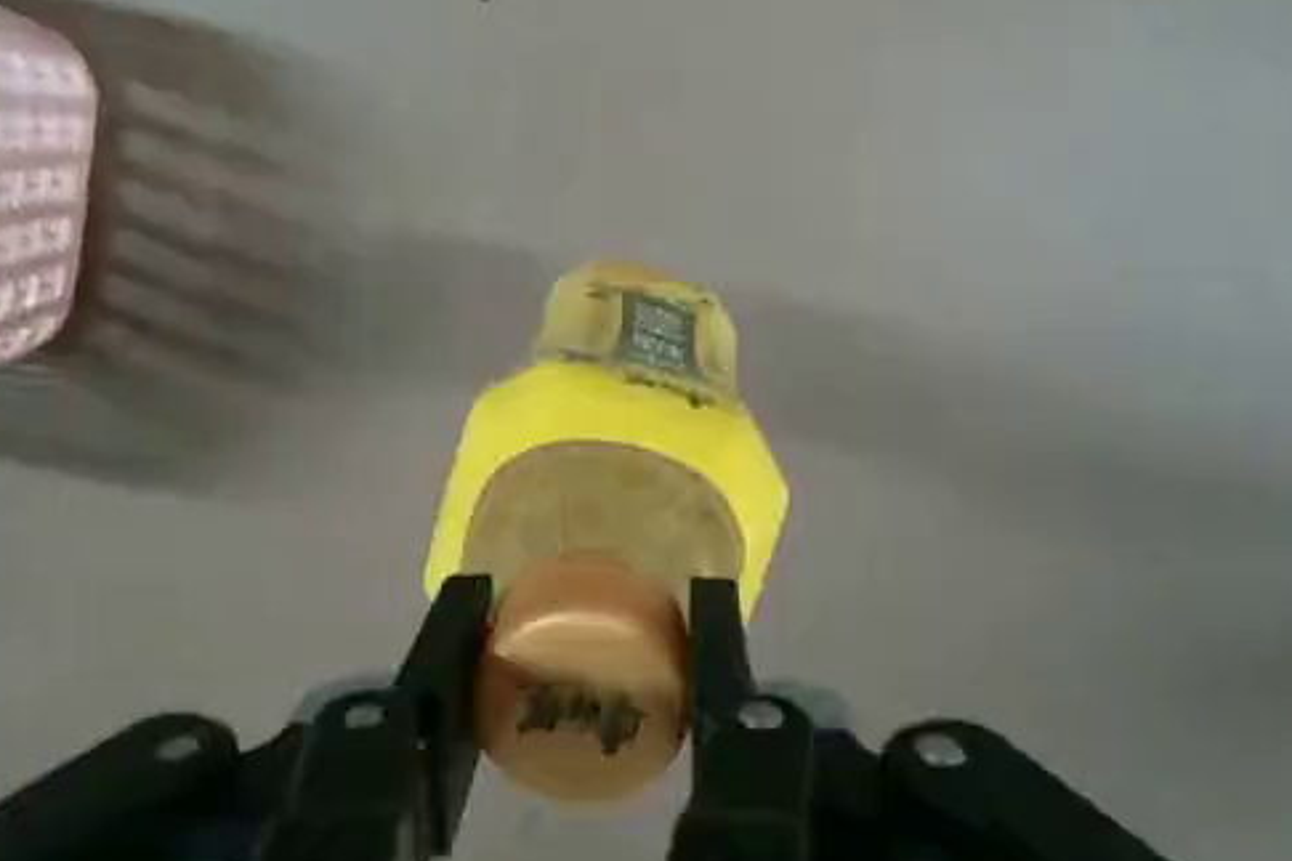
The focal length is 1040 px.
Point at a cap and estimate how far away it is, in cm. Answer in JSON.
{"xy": [580, 673], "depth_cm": 13.2}
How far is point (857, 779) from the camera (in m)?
0.107
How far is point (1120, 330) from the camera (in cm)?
48.1
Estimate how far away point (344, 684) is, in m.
0.500
